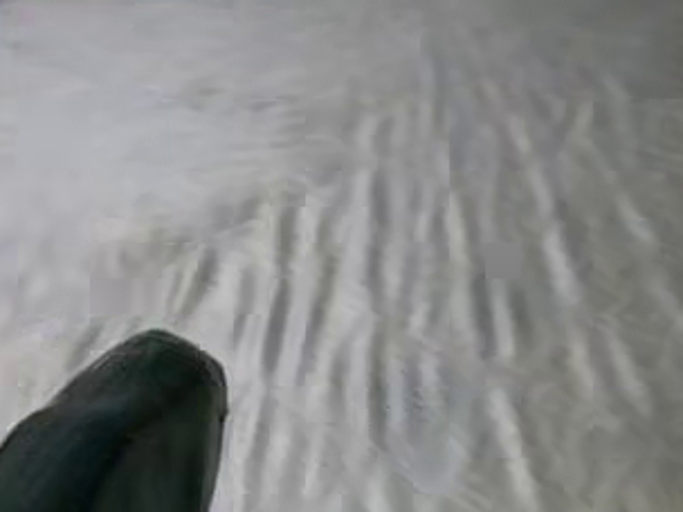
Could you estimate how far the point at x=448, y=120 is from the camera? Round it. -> 92 centimeters.
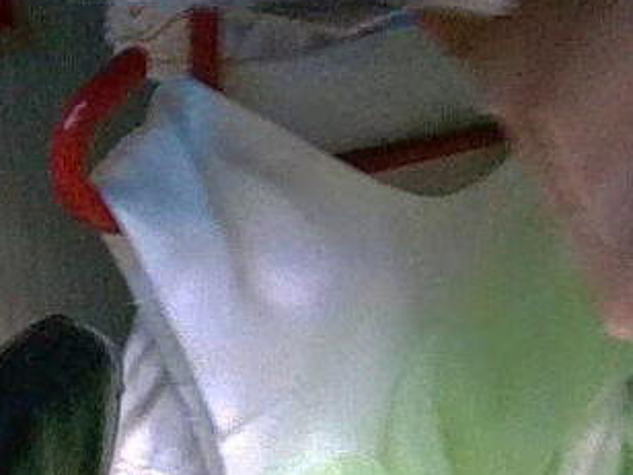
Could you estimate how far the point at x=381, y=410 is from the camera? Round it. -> 21 centimeters.
